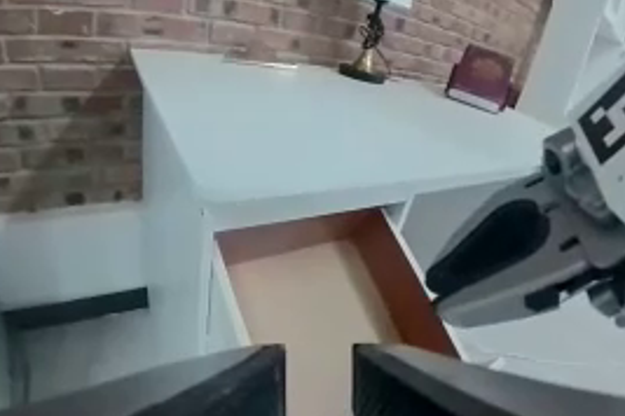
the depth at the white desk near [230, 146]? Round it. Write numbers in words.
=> thirty-seven centimetres
